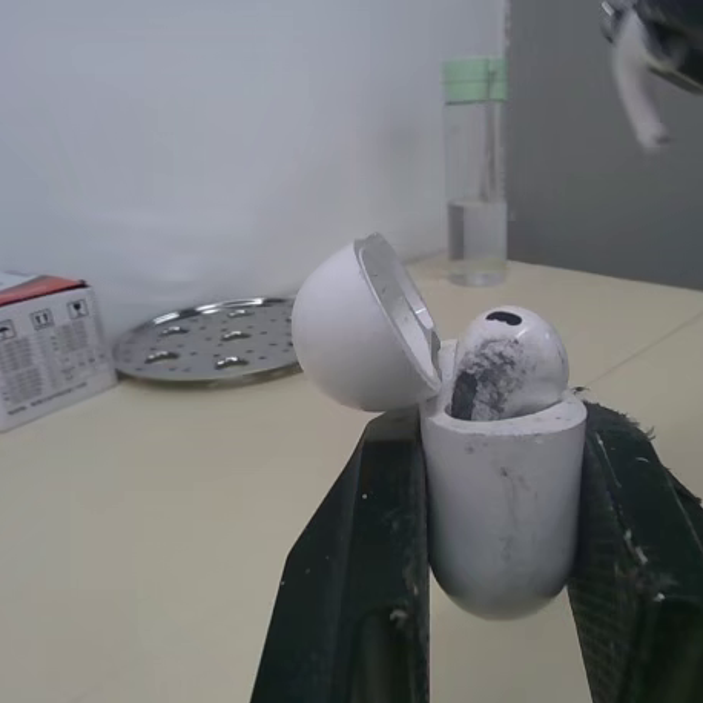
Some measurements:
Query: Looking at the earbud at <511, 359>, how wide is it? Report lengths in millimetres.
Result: Around 14 millimetres.
